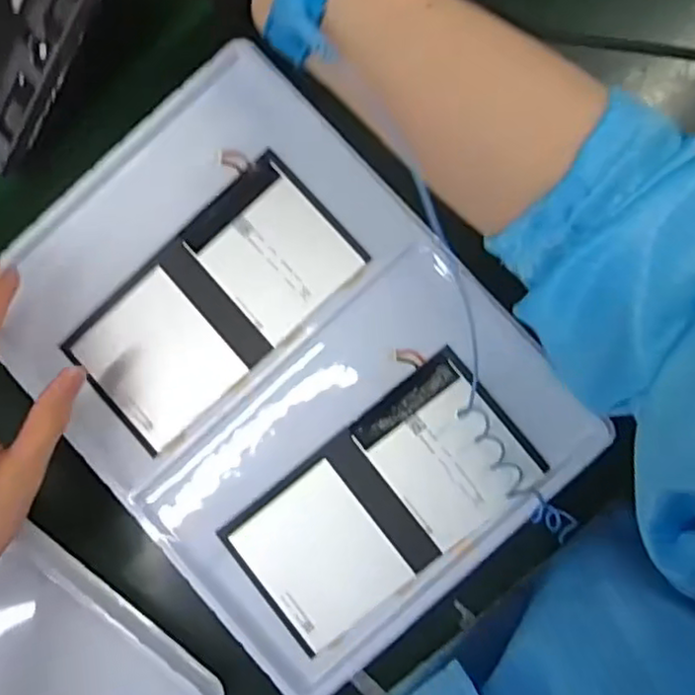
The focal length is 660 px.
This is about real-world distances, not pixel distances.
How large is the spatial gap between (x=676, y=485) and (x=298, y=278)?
22.9cm

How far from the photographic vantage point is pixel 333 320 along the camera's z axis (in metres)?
0.388

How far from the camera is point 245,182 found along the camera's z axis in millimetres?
393

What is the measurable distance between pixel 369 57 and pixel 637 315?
0.162m

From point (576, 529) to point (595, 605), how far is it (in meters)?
0.091

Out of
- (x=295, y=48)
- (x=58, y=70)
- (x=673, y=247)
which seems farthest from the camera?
(x=58, y=70)

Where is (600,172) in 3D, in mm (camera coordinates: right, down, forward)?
(96, -67, 252)

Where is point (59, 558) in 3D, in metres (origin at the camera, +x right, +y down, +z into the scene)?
(-0.172, 0.126, 0.392)

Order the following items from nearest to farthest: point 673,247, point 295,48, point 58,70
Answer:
point 673,247
point 295,48
point 58,70

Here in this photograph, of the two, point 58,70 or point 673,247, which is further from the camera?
point 58,70

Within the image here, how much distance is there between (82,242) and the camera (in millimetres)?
395

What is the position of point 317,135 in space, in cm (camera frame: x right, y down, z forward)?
(-1.8, -12.5, 38.7)

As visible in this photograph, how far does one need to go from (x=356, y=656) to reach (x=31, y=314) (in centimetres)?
28.2

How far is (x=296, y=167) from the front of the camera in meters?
0.392

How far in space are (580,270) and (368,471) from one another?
181 millimetres

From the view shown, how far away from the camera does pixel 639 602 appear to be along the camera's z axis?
0.279 metres

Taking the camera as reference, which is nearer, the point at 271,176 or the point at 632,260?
the point at 632,260

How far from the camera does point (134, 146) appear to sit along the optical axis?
39.3 centimetres

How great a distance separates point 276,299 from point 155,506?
0.142 m

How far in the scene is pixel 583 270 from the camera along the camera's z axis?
25.6 centimetres

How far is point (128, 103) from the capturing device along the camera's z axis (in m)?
0.418

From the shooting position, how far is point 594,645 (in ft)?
0.910
